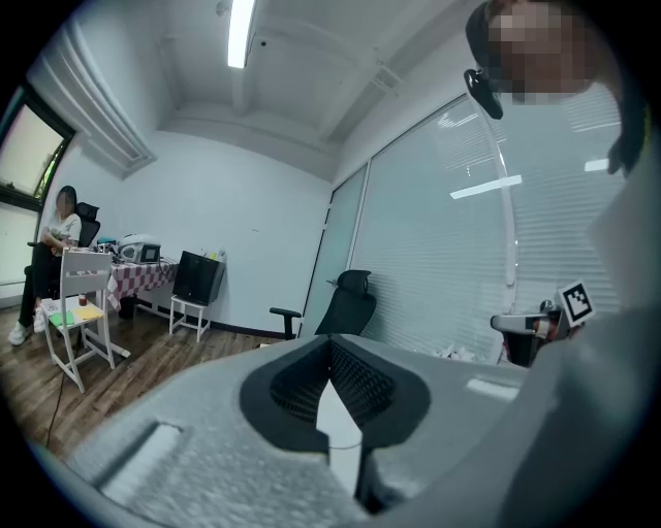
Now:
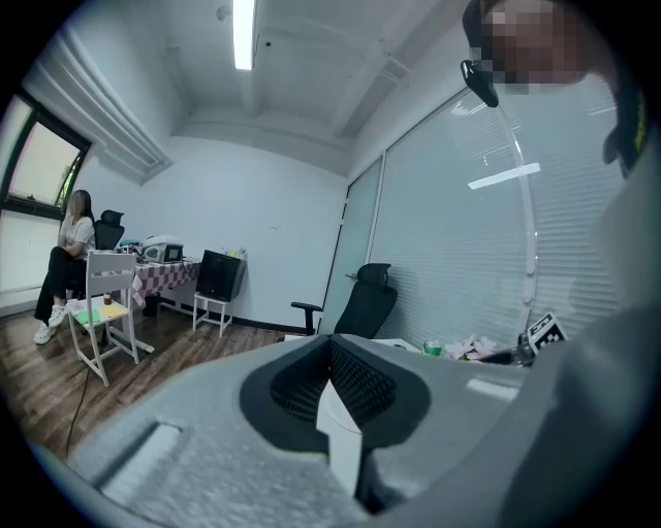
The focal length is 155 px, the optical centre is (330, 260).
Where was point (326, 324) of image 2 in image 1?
[306, 330]
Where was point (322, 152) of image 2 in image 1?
[309, 155]
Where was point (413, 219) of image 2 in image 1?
[394, 226]
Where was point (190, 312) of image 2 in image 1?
[167, 316]
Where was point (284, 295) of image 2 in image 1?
[263, 300]
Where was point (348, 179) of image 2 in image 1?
[333, 185]
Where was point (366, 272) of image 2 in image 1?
[346, 279]
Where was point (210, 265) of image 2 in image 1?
[187, 267]
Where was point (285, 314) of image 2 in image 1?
[264, 320]
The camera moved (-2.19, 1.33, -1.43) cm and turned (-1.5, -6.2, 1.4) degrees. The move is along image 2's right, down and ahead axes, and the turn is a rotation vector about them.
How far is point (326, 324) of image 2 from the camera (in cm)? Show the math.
Same point in image 1: (306, 330)
Lens distortion: small
Corrected for the turn = (306, 330) rotated by (1.5, 6.2, -1.4) degrees = (325, 325)
Parallax in x = 325 − 326 = -1 px, too small to triangulate
Estimated depth ≈ 198.4 cm
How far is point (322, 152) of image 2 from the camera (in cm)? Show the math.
Same point in image 1: (309, 155)
Lens distortion: too large to triangulate
Estimated depth ≈ 227.1 cm
